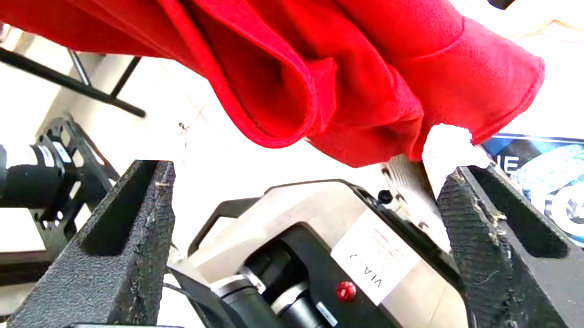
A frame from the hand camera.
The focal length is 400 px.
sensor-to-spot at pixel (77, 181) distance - 0.523 m
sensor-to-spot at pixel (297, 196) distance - 0.682 m
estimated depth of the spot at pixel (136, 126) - 1.372 m
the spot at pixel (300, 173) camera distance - 0.987 m
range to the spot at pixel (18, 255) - 1.199 m
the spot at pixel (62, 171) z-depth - 0.512 m
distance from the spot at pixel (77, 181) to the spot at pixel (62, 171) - 0.023 m
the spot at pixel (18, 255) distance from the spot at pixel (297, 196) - 1.030 m
